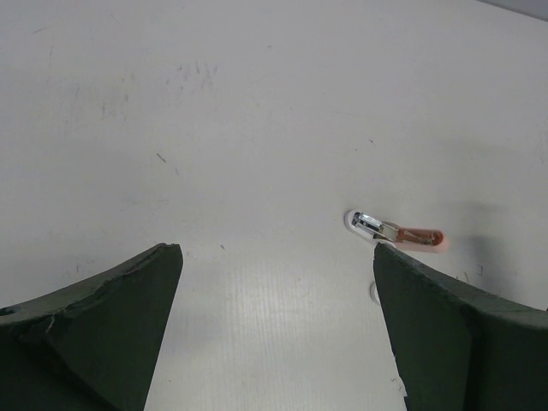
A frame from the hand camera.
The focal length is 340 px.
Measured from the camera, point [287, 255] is 36.5 cm away.
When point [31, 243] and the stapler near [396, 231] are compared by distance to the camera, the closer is point [31, 243].
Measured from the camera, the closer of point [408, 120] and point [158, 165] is point [158, 165].
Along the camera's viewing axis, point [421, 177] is 44.7 cm out.
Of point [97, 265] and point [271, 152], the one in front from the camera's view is point [97, 265].
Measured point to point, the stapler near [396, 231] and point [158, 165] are 27.3 cm apart.
